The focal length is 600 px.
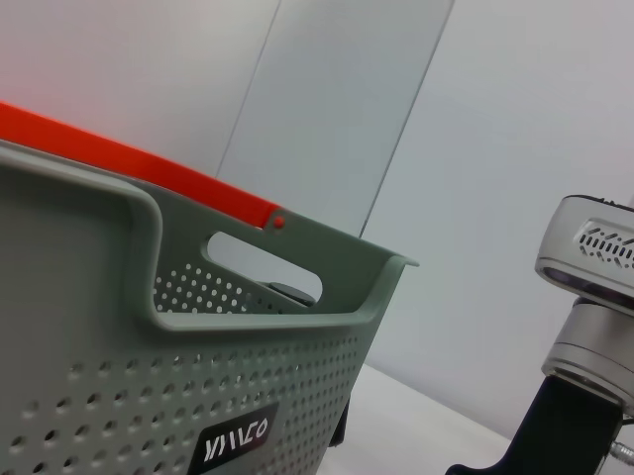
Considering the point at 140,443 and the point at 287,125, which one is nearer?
the point at 140,443

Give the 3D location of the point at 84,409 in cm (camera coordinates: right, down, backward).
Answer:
(-6.4, 4.8, -17.3)

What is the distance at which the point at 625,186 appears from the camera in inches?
30.68

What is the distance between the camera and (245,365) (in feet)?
0.769

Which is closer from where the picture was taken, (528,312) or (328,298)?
(328,298)

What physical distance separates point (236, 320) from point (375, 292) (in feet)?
0.451

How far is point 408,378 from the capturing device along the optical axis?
0.872m

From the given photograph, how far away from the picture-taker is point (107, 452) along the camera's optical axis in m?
0.186

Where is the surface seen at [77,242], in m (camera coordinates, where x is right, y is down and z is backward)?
(-0.057, 0.001, -0.150)

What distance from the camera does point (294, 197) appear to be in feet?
3.151

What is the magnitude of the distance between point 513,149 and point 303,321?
67.6 cm

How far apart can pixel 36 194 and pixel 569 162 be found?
0.793 meters

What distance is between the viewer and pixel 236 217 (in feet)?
1.548

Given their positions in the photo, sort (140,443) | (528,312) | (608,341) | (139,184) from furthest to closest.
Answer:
(528,312), (139,184), (608,341), (140,443)

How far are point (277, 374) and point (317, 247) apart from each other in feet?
0.604

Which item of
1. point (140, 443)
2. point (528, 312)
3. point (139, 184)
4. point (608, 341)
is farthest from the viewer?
point (528, 312)

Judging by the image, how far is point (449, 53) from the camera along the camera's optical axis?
0.899 m

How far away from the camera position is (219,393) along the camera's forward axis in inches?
8.88

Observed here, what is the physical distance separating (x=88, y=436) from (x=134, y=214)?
72mm

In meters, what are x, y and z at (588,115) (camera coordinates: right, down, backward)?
(0.368, -0.166, -0.807)

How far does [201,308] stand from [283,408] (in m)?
0.206

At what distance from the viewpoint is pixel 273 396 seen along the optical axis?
0.872 feet
